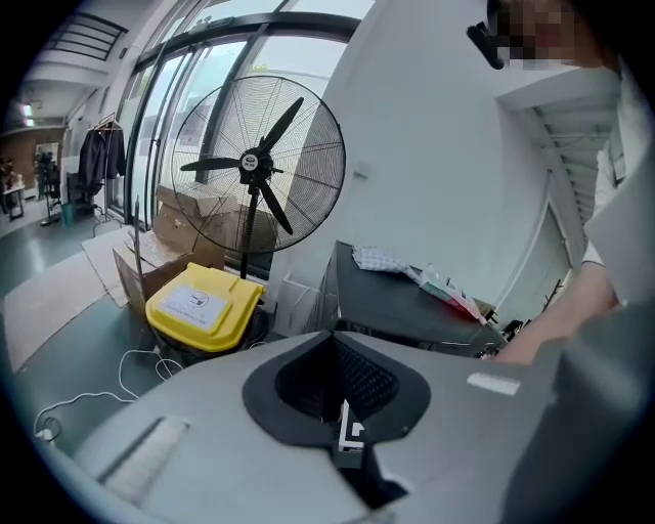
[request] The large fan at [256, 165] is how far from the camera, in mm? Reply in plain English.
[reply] The range from the camera to the large fan at [256, 165] is 492 mm.
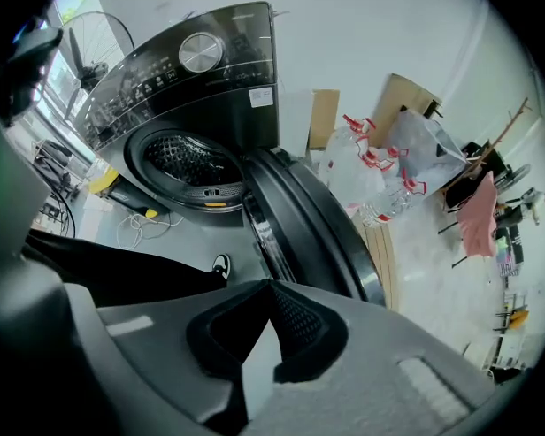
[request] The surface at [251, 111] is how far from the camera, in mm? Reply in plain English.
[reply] The range from the camera to the surface at [251, 111] is 209 mm.
